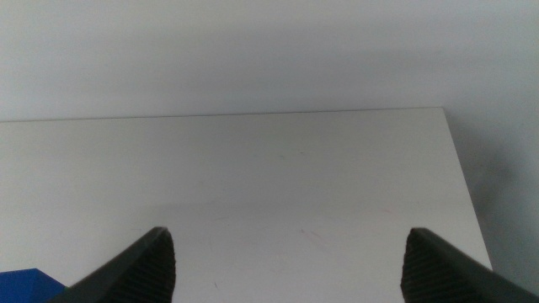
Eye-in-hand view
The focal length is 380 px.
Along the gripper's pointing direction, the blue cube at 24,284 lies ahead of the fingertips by 19.7 cm.
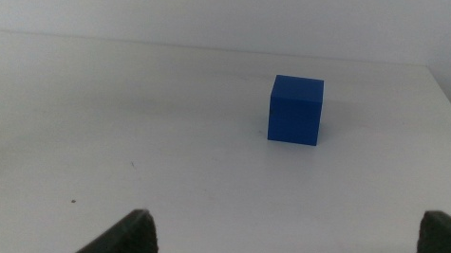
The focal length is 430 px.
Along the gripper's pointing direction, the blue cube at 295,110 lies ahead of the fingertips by 30.0 cm.
